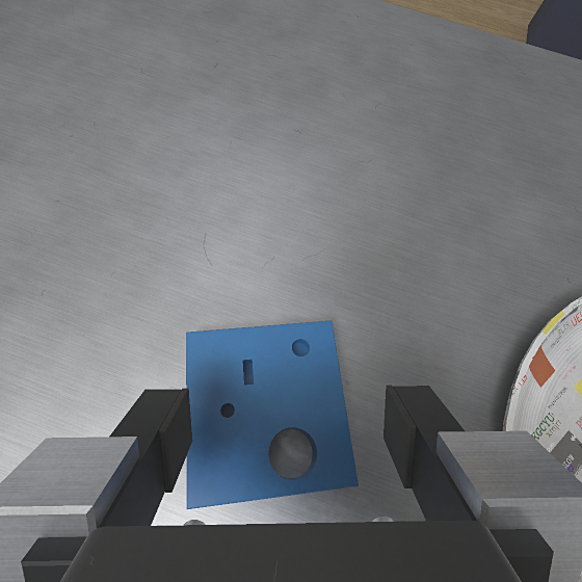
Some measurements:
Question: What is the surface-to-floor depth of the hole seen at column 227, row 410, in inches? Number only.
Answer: 0.4

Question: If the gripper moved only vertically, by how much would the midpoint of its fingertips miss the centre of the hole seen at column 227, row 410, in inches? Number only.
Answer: 1.0

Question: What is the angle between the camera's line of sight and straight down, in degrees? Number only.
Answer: 24

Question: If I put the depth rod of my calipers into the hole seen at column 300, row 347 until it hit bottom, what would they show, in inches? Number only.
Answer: 0.3

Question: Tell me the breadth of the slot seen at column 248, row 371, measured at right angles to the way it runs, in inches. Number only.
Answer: 0.2

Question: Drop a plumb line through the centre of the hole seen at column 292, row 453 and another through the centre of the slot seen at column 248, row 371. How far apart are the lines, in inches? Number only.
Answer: 1.6

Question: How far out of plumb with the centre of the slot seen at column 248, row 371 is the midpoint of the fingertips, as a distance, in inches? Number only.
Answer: 1.1

